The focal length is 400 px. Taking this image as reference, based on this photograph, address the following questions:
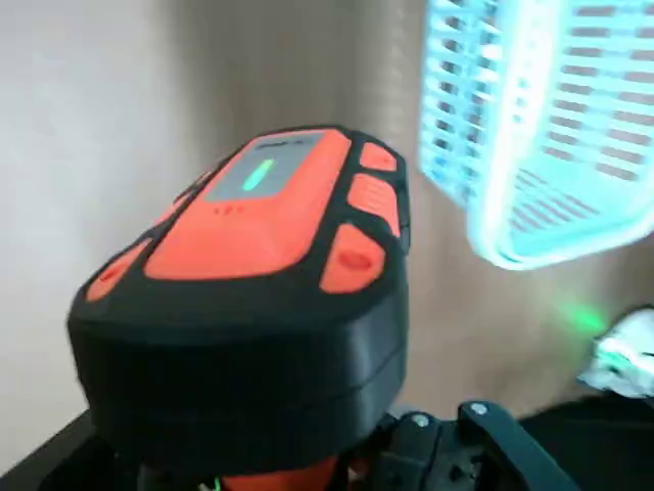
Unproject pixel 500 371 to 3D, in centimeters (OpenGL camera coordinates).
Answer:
(34.3, -24.1, -78.8)

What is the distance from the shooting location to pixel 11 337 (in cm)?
44.5

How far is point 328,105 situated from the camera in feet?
1.408

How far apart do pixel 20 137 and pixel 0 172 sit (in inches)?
1.57

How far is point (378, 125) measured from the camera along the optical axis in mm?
459

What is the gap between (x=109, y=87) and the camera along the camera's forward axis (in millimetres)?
359

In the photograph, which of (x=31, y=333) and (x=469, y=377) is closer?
(x=31, y=333)

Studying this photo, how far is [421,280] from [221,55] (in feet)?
1.327

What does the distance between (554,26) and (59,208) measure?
1.861ft

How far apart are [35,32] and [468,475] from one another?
42.8 cm

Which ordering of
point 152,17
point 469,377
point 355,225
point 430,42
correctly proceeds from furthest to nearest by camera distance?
point 469,377 → point 430,42 → point 152,17 → point 355,225

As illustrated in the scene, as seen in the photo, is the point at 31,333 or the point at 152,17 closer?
the point at 152,17

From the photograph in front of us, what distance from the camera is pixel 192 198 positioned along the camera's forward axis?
9.5 cm

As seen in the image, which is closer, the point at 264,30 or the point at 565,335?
the point at 264,30

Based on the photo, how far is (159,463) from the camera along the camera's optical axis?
0.215ft

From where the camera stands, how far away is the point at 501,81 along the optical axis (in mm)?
296

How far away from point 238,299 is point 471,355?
2.464 feet

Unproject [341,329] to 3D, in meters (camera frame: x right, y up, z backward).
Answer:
(0.002, -0.011, -0.057)

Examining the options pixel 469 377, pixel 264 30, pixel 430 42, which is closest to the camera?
pixel 264 30

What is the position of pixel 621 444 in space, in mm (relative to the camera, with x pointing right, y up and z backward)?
(577, -381, -775)

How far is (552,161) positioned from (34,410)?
29.10 inches

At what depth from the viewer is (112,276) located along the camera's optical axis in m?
0.070

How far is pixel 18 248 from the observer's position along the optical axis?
401mm
